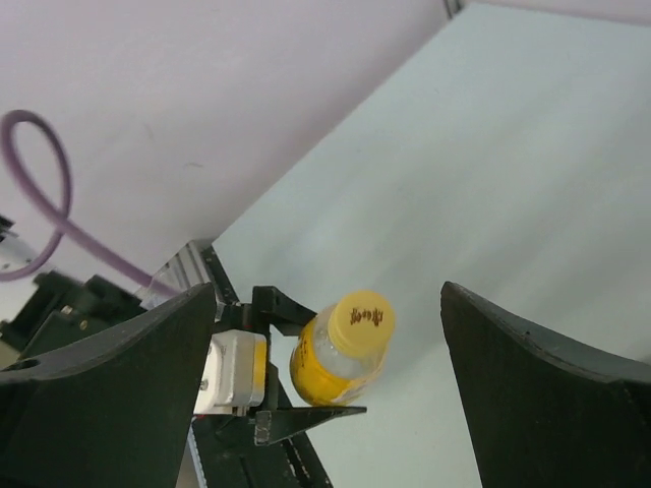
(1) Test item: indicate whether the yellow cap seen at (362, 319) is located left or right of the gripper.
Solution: right
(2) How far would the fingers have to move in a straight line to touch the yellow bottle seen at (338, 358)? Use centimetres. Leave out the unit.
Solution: 9.1
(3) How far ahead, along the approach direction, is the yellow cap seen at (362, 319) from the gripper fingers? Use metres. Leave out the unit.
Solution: 0.018
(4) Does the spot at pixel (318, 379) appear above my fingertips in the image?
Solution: no
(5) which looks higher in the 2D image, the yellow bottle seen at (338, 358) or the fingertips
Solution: the fingertips
